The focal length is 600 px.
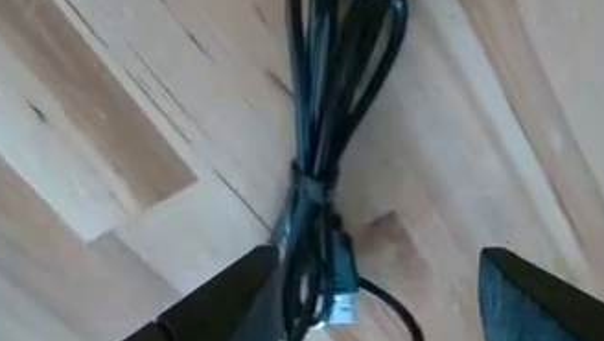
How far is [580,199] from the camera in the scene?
18.2 centimetres

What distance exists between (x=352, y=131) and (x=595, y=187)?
0.081 meters

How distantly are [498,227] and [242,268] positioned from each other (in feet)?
0.382

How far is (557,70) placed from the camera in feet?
0.534

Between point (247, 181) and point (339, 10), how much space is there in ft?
0.195

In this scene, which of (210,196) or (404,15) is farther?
(210,196)

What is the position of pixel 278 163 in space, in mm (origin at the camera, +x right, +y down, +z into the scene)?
(-7, -2, 178)

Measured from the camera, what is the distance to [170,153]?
178 millimetres

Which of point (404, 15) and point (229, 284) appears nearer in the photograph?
point (229, 284)

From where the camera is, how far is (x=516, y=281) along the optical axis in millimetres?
88

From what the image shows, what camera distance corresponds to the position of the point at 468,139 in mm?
173

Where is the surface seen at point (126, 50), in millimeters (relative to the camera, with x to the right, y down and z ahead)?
(-47, -32, 164)

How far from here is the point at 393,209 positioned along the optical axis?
18.5 cm

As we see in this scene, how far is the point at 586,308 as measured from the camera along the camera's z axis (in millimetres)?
77

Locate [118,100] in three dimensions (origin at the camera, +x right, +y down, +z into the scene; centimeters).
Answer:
(-5.1, -2.0, 17.0)

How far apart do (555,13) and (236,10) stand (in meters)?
0.084

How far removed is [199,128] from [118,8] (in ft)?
0.126

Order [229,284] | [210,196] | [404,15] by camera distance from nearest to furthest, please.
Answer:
[229,284] < [404,15] < [210,196]

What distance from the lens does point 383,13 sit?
152 millimetres

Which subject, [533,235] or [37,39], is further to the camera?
[533,235]

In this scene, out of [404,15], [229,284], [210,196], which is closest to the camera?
[229,284]

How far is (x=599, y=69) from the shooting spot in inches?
6.38
